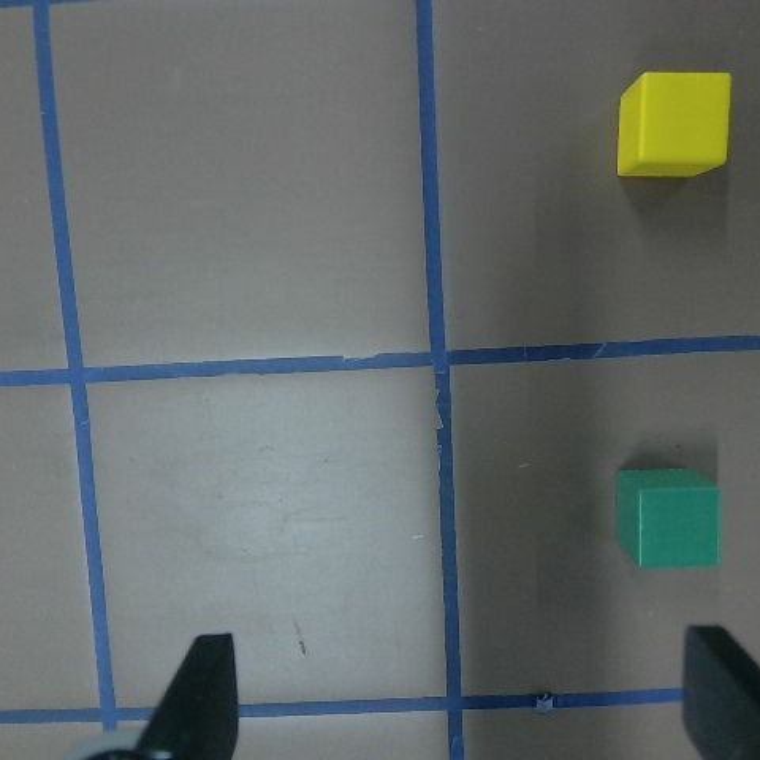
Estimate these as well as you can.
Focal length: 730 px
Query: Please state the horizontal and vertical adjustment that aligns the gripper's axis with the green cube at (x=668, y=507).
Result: right by 15.2 cm and down by 4.8 cm
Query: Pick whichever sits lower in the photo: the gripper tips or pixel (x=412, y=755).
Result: pixel (x=412, y=755)
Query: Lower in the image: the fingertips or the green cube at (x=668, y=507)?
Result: the fingertips
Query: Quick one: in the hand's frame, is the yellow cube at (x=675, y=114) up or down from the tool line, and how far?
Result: up by 18.1 cm
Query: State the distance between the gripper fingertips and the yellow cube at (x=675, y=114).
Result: 35.7 cm
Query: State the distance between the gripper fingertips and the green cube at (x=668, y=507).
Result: 32.0 cm
